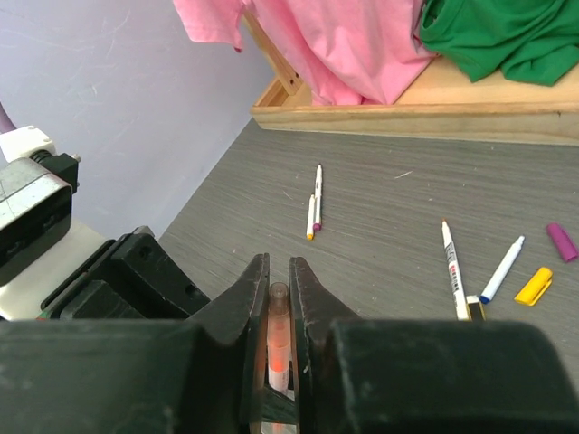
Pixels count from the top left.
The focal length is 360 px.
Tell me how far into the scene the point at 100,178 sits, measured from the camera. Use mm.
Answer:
Maybe 678 mm.
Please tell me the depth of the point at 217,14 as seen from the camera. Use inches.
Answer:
Depth: 18 in.
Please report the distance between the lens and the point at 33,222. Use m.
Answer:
Depth: 0.15 m.
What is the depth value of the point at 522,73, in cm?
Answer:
About 47 cm from the camera.
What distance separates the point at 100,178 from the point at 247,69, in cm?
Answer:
About 41 cm.
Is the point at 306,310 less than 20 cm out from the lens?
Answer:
yes
